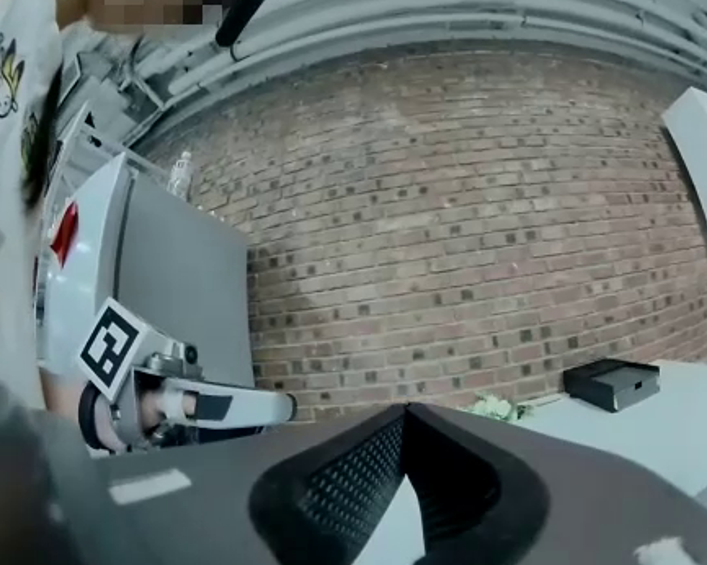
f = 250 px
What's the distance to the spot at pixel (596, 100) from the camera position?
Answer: That's 68.2 centimeters.
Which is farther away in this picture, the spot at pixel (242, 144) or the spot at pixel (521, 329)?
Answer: The spot at pixel (242, 144) is further away.
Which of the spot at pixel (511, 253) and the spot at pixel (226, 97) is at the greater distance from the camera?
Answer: the spot at pixel (226, 97)
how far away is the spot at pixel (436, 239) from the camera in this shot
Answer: Roughly 83.2 centimeters from the viewpoint.
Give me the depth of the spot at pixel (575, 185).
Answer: It's roughly 69.2 centimeters from the lens.
